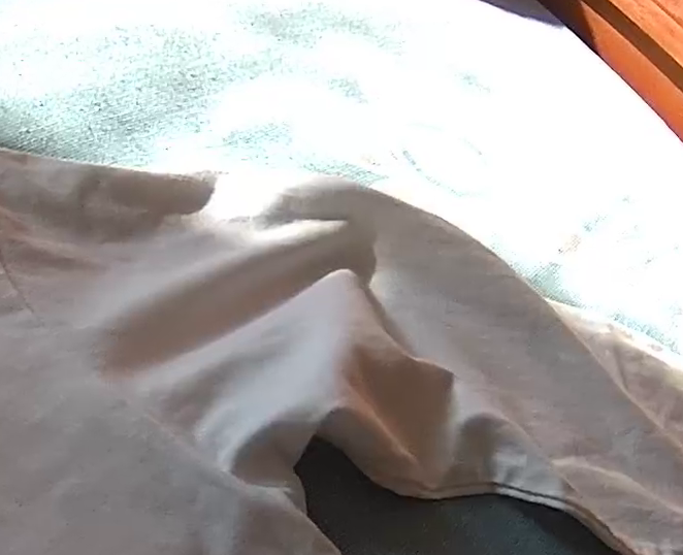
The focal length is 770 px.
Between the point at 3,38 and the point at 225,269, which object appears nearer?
the point at 225,269

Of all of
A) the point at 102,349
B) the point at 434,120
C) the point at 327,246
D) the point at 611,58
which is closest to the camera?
the point at 102,349

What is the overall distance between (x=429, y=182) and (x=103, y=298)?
182mm

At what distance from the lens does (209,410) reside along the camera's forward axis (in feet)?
0.70

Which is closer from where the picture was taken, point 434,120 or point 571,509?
point 571,509

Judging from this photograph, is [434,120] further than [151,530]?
Yes

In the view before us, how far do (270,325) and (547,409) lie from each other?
0.387 ft

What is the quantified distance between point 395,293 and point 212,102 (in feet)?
0.38

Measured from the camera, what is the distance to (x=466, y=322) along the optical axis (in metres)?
0.30

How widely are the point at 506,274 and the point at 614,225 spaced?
0.13 metres

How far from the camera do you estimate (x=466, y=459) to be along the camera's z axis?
9.93 inches

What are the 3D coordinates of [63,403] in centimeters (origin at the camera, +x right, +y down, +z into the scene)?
(-7.5, 3.3, 19.6)

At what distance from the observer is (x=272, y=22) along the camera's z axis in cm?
39.8

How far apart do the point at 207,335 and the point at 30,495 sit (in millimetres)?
79

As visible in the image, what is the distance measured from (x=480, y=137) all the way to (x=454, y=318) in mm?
150

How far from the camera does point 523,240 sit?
367mm

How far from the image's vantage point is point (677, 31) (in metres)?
0.55

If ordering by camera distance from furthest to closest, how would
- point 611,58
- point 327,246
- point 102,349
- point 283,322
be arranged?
point 611,58
point 327,246
point 283,322
point 102,349

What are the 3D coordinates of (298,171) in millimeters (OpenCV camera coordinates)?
(-17, -44, 321)

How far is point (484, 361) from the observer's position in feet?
0.97

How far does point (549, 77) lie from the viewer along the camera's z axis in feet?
1.72

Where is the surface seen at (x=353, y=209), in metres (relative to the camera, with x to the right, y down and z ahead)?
(0.005, -0.028, 0.315)

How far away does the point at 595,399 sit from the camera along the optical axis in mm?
311
